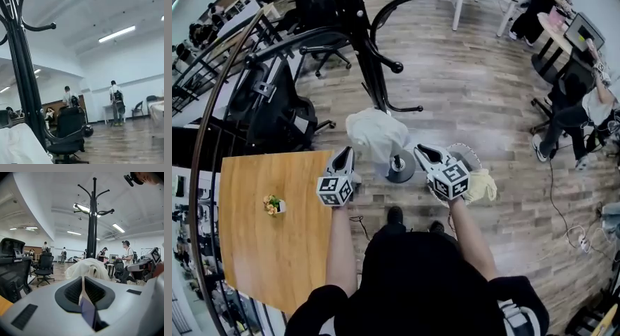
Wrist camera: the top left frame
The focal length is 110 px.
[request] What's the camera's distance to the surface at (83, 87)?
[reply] It's roughly 5.38 m from the lens.
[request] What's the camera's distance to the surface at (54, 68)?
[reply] It's roughly 3.13 m from the lens.
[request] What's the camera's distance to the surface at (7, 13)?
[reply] It's roughly 0.28 m from the lens.
